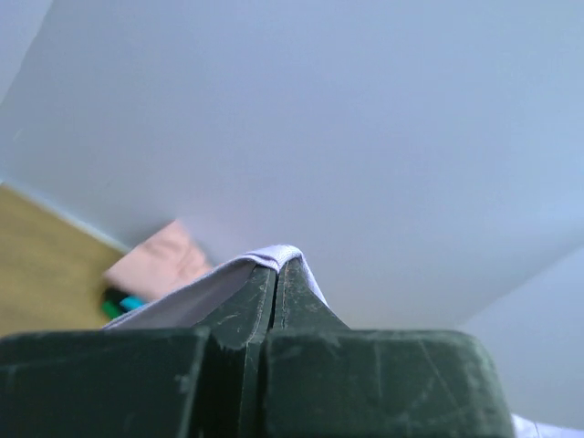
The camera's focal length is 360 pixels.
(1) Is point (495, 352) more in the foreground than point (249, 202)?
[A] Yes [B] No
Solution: [B] No
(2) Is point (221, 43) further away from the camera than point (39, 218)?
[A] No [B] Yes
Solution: [A] No
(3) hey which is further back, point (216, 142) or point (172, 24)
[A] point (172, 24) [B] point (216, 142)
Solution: [B] point (216, 142)
